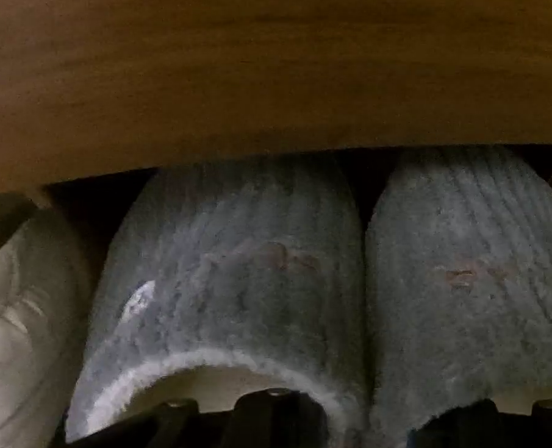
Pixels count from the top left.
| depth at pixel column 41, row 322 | 15.3 cm. |
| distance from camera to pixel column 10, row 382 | 13.4 cm. |
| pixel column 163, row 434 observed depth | 7.4 cm. |
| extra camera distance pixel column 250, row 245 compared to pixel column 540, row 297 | 2.9 cm. |
